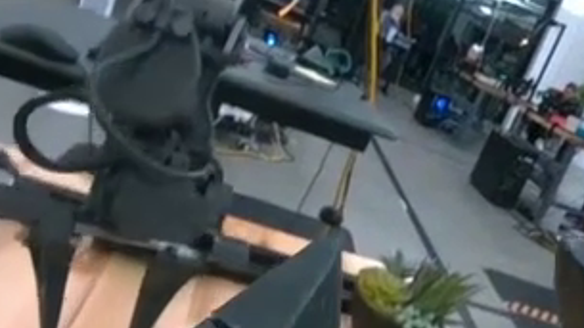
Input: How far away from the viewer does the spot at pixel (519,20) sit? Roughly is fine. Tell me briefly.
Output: From where the picture was taken, the spot at pixel (519,20) is about 493 centimeters away.
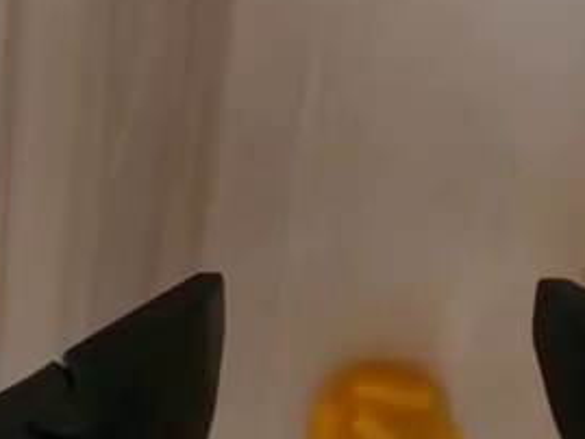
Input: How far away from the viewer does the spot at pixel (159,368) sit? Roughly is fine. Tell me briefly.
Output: From where the picture was taken, the spot at pixel (159,368) is about 8 centimeters away.
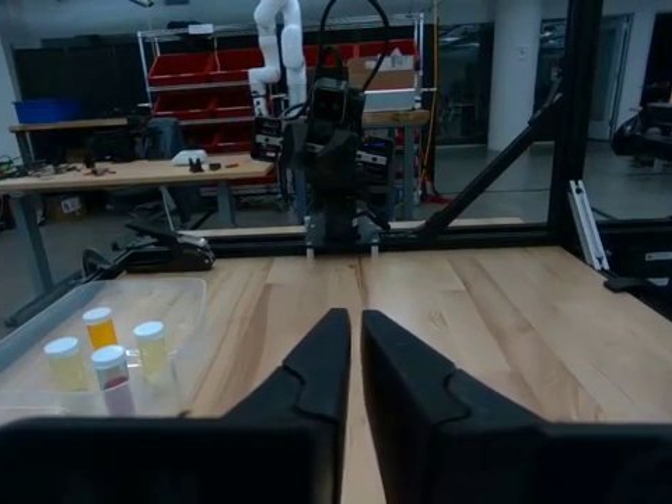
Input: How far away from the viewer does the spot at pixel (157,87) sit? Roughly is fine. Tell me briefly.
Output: From where the picture was taken, the spot at pixel (157,87) is about 427 centimeters away.
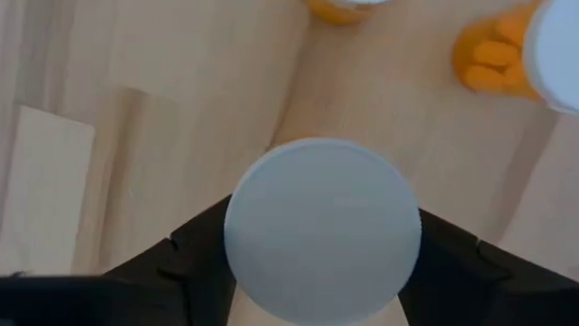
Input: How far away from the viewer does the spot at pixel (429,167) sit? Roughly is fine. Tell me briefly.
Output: From where the picture was taken, the spot at pixel (429,167) is about 20 centimeters away.
